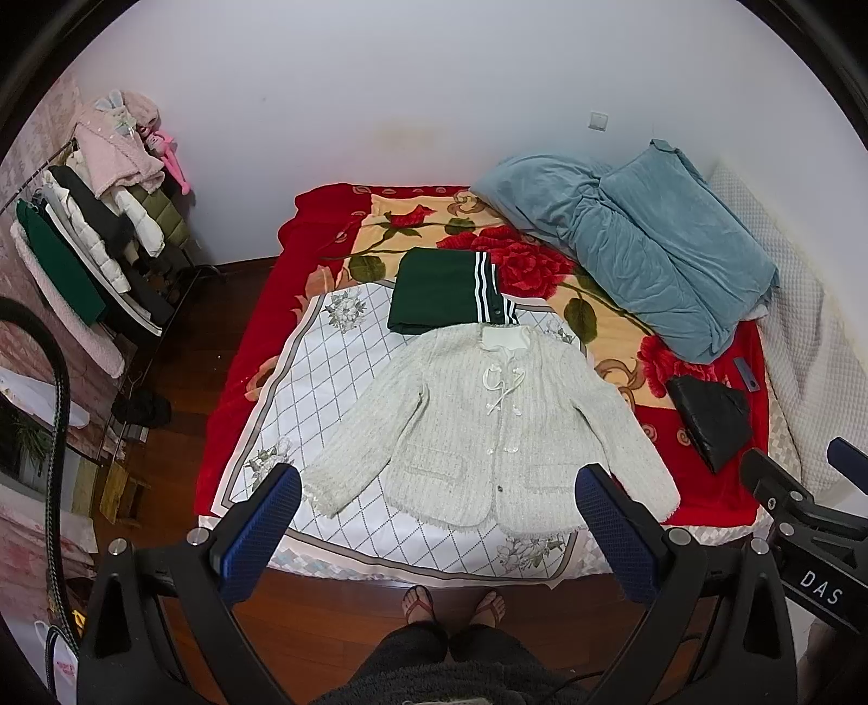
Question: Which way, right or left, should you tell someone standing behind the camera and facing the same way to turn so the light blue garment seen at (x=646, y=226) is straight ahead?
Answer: right

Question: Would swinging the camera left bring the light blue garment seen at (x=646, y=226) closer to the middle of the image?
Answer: no

